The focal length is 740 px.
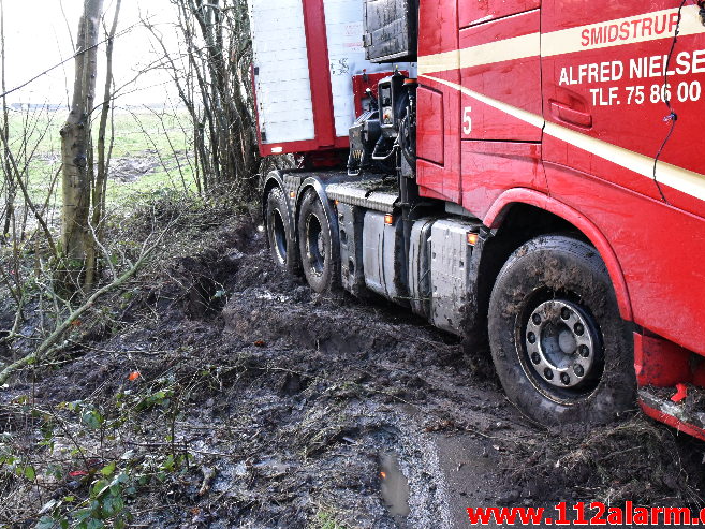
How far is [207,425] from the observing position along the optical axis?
15.6 ft

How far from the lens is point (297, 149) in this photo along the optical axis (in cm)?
862

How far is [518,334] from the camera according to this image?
4417mm

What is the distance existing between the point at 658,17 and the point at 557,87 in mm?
721

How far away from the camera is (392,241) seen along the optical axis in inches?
240

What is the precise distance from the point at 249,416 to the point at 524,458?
1.83m

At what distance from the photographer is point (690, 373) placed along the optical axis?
350 cm

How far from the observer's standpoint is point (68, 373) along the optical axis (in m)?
6.06

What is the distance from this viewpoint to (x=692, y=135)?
3.21 meters

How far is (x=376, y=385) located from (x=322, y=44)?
463cm

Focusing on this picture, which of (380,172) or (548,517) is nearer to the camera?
(548,517)

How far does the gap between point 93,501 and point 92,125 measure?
5826 mm

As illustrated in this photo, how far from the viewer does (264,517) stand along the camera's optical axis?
3572 mm

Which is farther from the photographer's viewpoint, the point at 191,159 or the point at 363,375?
the point at 191,159

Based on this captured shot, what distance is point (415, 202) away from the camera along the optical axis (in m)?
5.88

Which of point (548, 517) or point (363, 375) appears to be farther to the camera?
point (363, 375)

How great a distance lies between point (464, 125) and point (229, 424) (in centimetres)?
247

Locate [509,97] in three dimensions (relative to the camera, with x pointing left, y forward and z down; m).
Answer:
(-0.92, 4.37, -0.98)

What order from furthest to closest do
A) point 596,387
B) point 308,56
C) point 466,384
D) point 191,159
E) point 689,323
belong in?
1. point 191,159
2. point 308,56
3. point 466,384
4. point 596,387
5. point 689,323

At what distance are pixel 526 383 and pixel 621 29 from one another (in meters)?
2.02

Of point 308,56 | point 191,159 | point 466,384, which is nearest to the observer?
point 466,384

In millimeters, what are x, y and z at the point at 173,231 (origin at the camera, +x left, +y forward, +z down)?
(2386, 9873, -443)

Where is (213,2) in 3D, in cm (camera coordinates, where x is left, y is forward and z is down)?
(225, 1198, -423)
